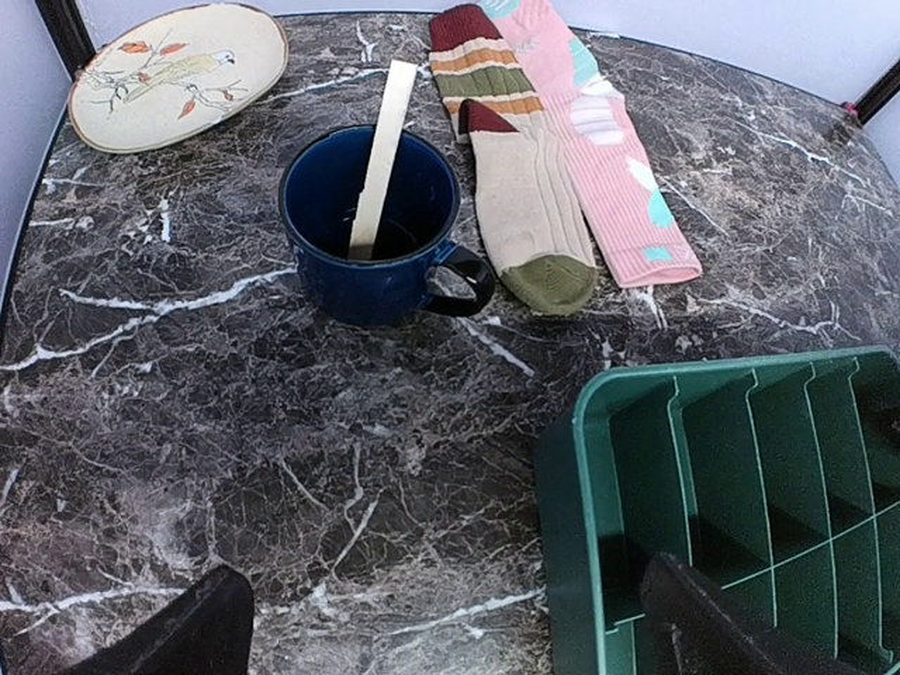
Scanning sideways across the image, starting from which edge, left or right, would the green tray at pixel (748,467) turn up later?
left
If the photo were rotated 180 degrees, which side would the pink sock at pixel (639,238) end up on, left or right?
left
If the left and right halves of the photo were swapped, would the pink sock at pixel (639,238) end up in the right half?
no
